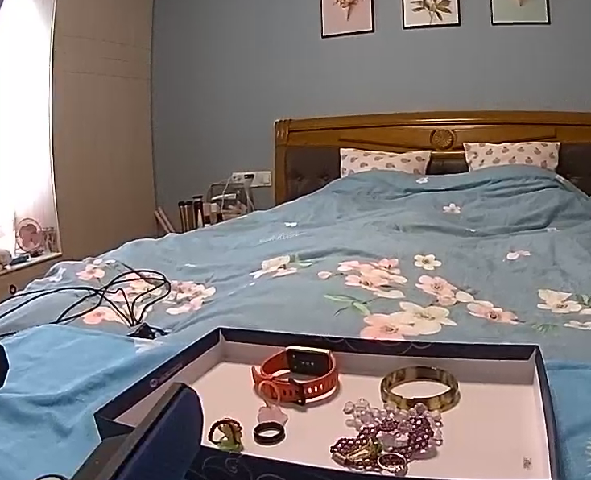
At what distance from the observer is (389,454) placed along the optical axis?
0.947 feet

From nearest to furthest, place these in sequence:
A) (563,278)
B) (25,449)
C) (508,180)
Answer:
(25,449), (563,278), (508,180)

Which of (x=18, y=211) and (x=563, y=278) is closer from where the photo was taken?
(x=563, y=278)

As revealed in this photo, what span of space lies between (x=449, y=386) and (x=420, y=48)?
226.1 centimetres

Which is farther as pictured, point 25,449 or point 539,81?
point 539,81

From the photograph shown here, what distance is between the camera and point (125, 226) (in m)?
2.904

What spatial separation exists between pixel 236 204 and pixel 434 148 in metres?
1.140

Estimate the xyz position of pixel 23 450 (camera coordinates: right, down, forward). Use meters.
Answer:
(-0.216, 0.154, 0.313)

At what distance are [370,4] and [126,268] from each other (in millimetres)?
1889

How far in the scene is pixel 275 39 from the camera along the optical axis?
2622 millimetres

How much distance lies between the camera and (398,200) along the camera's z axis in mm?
1908

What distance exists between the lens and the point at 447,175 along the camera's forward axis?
6.771 ft

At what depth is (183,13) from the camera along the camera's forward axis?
2.856 metres

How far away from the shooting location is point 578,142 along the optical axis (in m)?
1.942

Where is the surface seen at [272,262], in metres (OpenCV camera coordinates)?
(-0.051, 0.048, 1.090)

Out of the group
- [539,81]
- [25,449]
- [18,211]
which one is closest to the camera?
[25,449]

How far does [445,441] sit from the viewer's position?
0.985 ft

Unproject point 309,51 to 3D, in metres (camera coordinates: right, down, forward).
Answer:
(0.046, -1.012, 2.549)

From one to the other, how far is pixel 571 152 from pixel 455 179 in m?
0.570

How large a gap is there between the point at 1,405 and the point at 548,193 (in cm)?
187.6

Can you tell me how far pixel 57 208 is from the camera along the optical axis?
8.014 ft

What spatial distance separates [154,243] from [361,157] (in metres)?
1.201

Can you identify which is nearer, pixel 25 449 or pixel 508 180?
pixel 25 449
